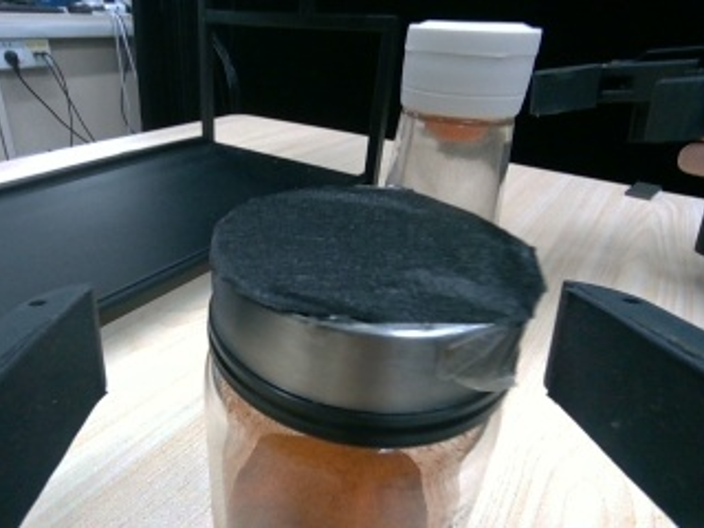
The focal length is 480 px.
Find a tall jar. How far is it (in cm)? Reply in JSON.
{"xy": [469, 60], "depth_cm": 20.1}
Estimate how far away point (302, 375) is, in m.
0.07
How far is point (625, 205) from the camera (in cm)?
42.1
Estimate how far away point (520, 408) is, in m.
0.20
